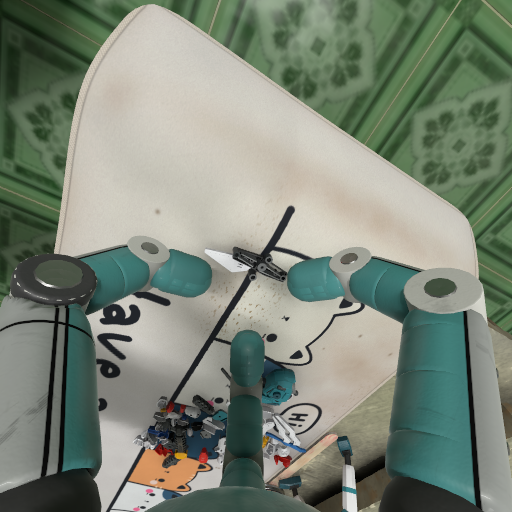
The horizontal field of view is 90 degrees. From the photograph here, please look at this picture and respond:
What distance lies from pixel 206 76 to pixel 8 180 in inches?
20.98

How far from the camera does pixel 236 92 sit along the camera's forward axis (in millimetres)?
162

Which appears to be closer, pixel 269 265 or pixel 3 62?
pixel 269 265

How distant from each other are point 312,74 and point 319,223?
1.145 feet

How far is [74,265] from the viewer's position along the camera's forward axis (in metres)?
0.071

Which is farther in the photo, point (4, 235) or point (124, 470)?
point (4, 235)

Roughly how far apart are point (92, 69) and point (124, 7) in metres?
0.353

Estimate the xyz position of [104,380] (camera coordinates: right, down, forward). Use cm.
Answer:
(-14.7, 12.1, 24.6)

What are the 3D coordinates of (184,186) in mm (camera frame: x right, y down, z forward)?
(-44, -43, 156)

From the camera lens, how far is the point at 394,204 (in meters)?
0.195

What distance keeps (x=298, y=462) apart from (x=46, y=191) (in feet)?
2.020

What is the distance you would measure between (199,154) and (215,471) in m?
0.396

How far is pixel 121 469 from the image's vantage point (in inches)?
13.15

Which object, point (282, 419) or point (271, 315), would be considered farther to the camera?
point (282, 419)

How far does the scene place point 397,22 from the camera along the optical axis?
14.50 inches

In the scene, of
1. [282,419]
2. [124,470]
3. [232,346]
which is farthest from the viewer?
[124,470]

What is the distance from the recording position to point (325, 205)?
0.561 ft

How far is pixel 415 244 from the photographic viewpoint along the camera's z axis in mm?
193

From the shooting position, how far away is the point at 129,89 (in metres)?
0.137

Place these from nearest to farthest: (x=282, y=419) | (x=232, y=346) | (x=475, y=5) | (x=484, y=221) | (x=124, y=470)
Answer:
(x=232, y=346)
(x=282, y=419)
(x=124, y=470)
(x=475, y=5)
(x=484, y=221)

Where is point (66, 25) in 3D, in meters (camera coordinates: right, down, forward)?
(-0.274, -0.333, 0.367)

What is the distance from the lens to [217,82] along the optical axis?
0.157m

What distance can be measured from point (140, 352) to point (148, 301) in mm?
61
